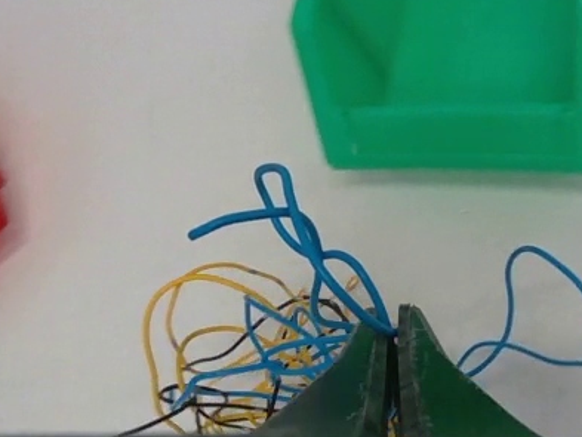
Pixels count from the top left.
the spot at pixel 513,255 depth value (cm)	26.5
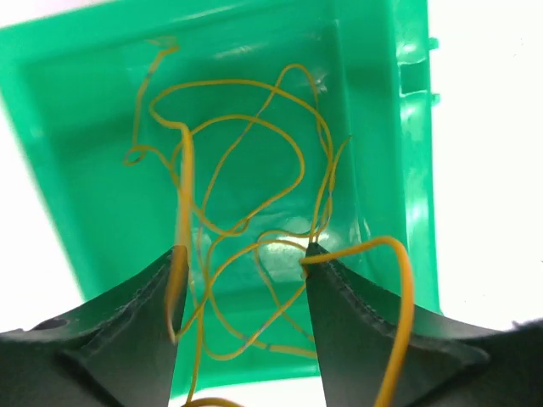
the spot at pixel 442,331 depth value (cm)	6.2
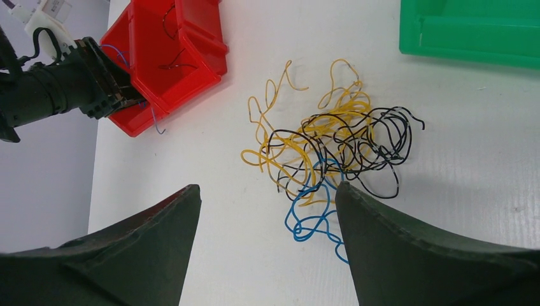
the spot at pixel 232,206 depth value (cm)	35.6
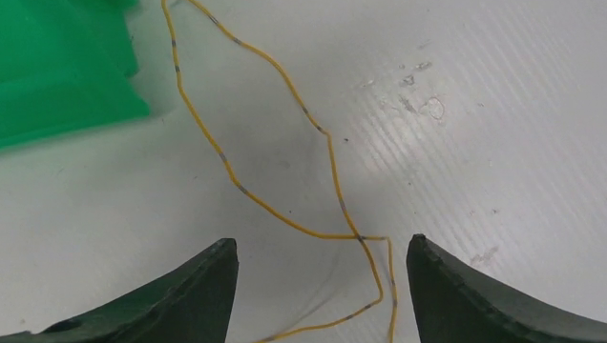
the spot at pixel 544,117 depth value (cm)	19.3
